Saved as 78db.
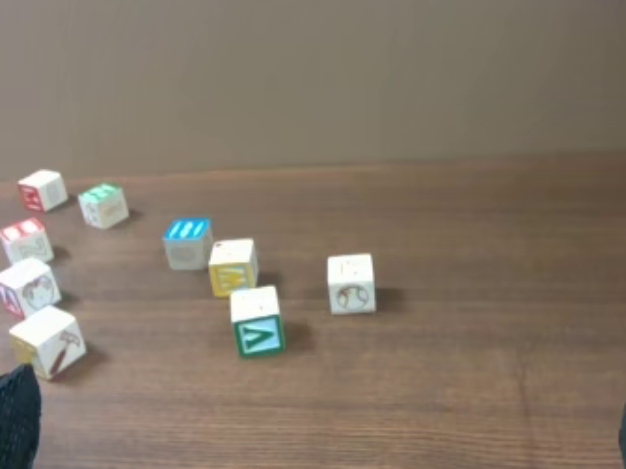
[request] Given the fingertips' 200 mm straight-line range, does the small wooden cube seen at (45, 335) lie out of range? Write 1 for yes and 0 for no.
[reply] 1
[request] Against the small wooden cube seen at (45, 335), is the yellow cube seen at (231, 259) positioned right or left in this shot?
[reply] Right.
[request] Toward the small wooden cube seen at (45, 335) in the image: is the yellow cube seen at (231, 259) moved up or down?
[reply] Down.
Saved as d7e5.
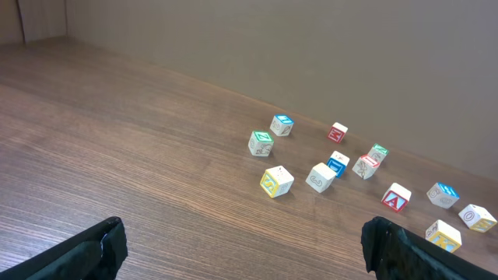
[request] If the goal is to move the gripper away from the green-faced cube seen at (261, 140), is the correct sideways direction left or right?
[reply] Left.
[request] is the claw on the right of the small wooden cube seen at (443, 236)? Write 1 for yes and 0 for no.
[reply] 0
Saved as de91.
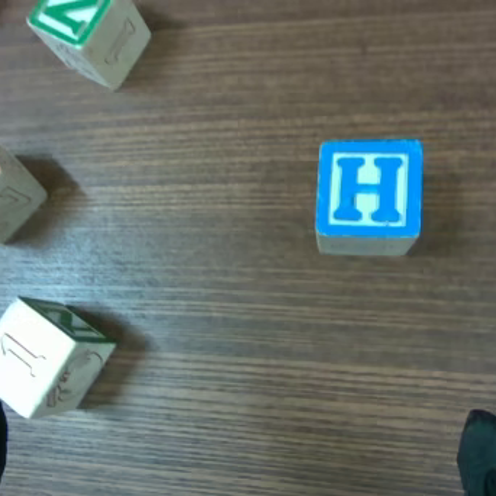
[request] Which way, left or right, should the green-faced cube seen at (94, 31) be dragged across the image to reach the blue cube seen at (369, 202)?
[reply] Right.
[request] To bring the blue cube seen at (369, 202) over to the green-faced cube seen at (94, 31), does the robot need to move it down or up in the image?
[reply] Up.
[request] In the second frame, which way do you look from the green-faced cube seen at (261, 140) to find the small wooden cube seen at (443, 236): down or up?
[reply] Down.
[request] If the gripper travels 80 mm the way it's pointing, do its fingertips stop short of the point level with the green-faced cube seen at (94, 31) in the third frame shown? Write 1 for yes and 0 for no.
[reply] 1
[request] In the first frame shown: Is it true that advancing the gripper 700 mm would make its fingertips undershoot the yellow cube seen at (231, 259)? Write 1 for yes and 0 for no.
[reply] 0
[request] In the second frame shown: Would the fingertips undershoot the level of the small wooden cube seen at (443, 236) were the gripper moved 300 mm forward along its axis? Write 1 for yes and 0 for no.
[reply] 0
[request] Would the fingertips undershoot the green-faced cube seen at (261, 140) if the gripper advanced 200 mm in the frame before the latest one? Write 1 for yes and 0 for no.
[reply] 1
